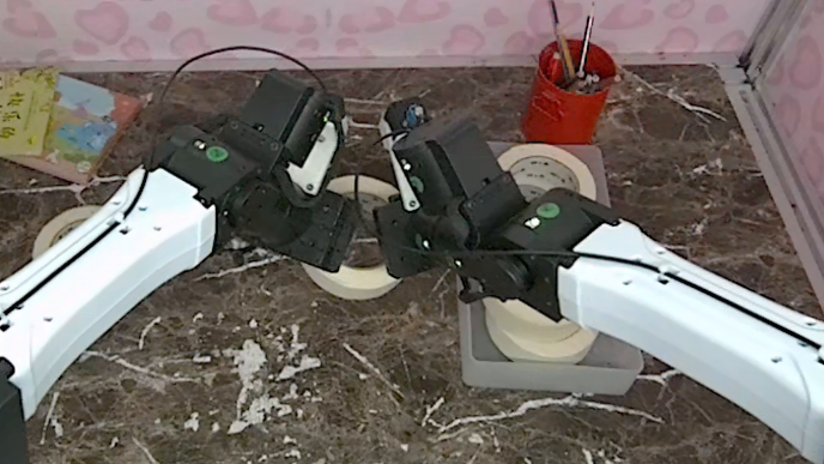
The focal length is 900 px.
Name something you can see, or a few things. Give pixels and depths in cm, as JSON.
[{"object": "pink picture book", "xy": [91, 120], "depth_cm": 115.9}, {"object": "red pen cup", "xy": [568, 94], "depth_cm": 105.9}]
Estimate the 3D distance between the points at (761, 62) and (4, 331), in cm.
113.8
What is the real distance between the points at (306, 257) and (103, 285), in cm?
27.1
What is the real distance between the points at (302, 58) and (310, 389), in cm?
50.1
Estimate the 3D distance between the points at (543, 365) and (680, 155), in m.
0.371
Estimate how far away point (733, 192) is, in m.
1.095
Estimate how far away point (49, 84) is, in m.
1.205
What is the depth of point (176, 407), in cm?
92.7
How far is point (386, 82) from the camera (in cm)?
121.9
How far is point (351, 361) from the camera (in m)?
0.957
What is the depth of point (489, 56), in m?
1.271
